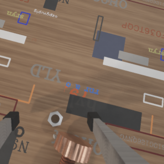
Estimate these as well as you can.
The distance from the spot at (x=153, y=3) to the nut seen at (x=55, y=123) is 0.240 m.
The range from the camera to the nut seen at (x=55, y=123) is 0.138 m.
The distance of the spot at (x=162, y=15) from the spot at (x=72, y=134) is about 0.227 m.
